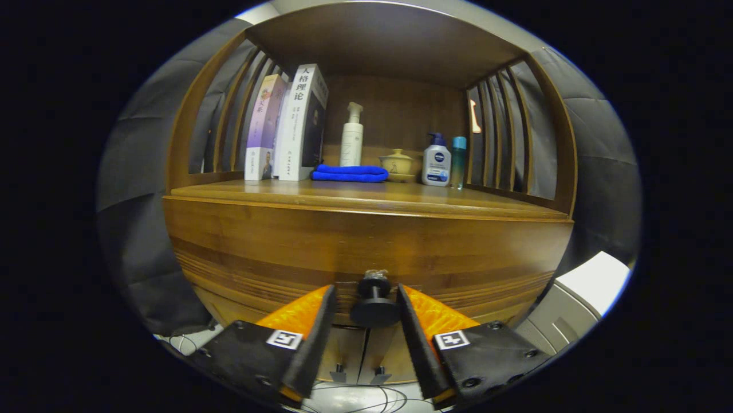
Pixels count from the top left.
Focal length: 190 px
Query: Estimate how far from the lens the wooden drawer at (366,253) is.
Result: 14.1 cm.
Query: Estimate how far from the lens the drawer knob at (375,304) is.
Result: 11.8 cm.
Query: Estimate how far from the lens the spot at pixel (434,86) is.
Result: 41.6 cm.
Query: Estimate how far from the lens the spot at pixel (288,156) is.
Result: 28.0 cm.
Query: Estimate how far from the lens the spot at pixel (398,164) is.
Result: 42.5 cm.
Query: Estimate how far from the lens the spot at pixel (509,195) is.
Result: 28.7 cm.
